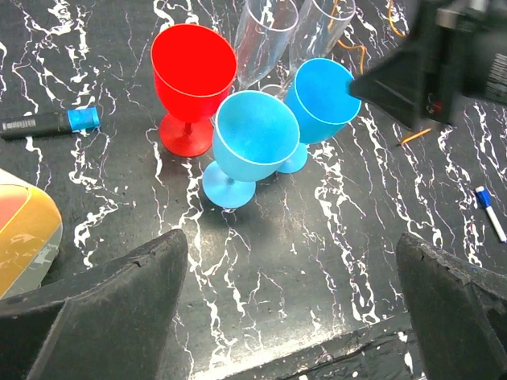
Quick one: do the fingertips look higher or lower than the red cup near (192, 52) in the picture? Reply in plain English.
The fingertips are lower in the picture.
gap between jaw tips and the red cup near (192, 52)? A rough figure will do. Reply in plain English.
The distance separating the red cup near (192, 52) from the fingertips is 31cm.
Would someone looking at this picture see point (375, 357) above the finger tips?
No.
